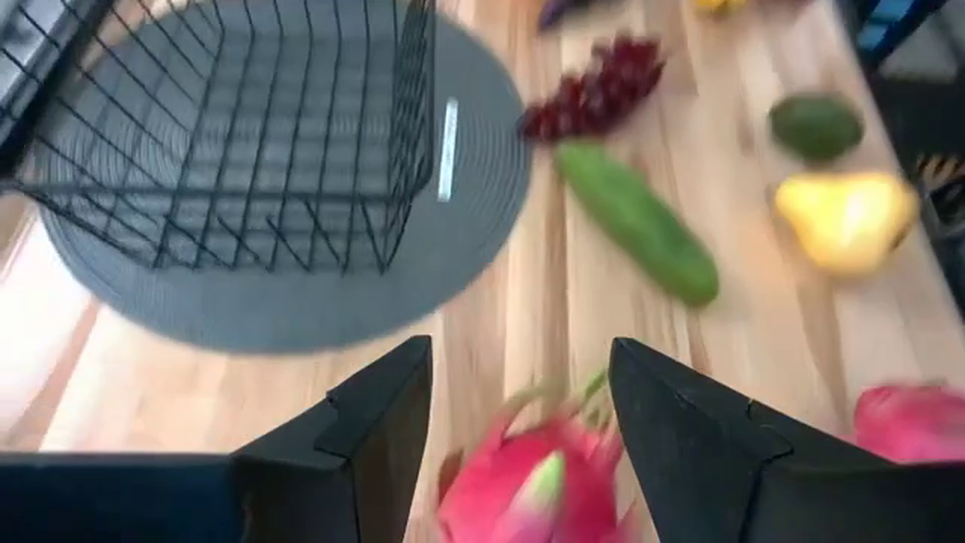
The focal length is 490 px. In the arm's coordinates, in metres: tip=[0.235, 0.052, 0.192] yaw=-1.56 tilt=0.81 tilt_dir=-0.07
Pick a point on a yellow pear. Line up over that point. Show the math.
Yellow pear: at (849, 211)
Going straight down, the gripper lands at: (476, 455)
Offset right in the image ≈ 0.258 m
Offset up in the image ≈ 0.160 m
Image right, in the arm's axes = (cos(yaw), sin(yaw)) = (cos(-1.56), sin(-1.56)) = (0.011, -1.000)
Image up, in the arm's axes = (-sin(yaw), cos(yaw)) = (1.000, 0.011)
Move = offset right · image right + offset up · image up = 0.258 · (0.011, -1.000) + 0.160 · (1.000, 0.011) = (0.163, -0.256) m
Goal = tip + move = (0.235, 0.052) + (0.163, -0.256) = (0.398, -0.204) m
Length of the move = √(0.163² + (-0.256)²) = 0.303 m
Lined up already (within 0.02 m)? 0.303 ≥ 0.02, so no
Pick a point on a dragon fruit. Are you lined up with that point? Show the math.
Dragon fruit: at (528, 492)
Going straight down, the gripper lands at: (476, 455)
Offset right in the image ≈ 0.025 m
Offset up in the image ≈ -0.020 m
Image right, in the arm's axes = (cos(yaw), sin(yaw)) = (cos(-1.56), sin(-1.56)) = (0.011, -1.000)
Image up, in the arm's axes = (-sin(yaw), cos(yaw)) = (1.000, 0.011)
Move = offset right · image right + offset up · image up = 0.025 · (0.011, -1.000) + (-0.020) · (1.000, 0.011) = (-0.020, -0.025) m
Goal = tip + move = (0.235, 0.052) + (-0.020, -0.025) = (0.215, 0.027) m
Length of the move = √((-0.020)² + (-0.025)²) = 0.032 m
Lined up (within 0.02 m)? 0.032 ≥ 0.02, so no
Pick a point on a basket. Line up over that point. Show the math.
Basket: at (216, 121)
Going straight down, the gripper lands at: (476, 455)
Offset right in the image ≈ -0.208 m
Offset up in the image ≈ 0.248 m
Image right, in the arm's axes = (cos(yaw), sin(yaw)) = (cos(-1.56), sin(-1.56)) = (0.011, -1.000)
Image up, in the arm's axes = (-sin(yaw), cos(yaw)) = (1.000, 0.011)
Move = offset right · image right + offset up · image up = -0.208 · (0.011, -1.000) + 0.248 · (1.000, 0.011) = (0.246, 0.211) m
Goal = tip + move = (0.235, 0.052) + (0.246, 0.211) = (0.481, 0.263) m
Length of the move = √(0.246² + 0.211²) = 0.324 m
Lined up already (within 0.02 m)? 0.324 ≥ 0.02, so no
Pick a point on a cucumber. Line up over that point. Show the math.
Cucumber: at (628, 210)
Going straight down, the gripper lands at: (476, 455)
Offset right in the image ≈ 0.107 m
Offset up in the image ≈ 0.167 m
Image right, in the arm's axes = (cos(yaw), sin(yaw)) = (cos(-1.56), sin(-1.56)) = (0.011, -1.000)
Image up, in the arm's axes = (-sin(yaw), cos(yaw)) = (1.000, 0.011)
Move = offset right · image right + offset up · image up = 0.107 · (0.011, -1.000) + 0.167 · (1.000, 0.011) = (0.168, -0.105) m
Goal = tip + move = (0.235, 0.052) + (0.168, -0.105) = (0.403, -0.053) m
Length of the move = √(0.168² + (-0.105)²) = 0.198 m
Lined up already (within 0.02 m)? 0.198 ≥ 0.02, so no
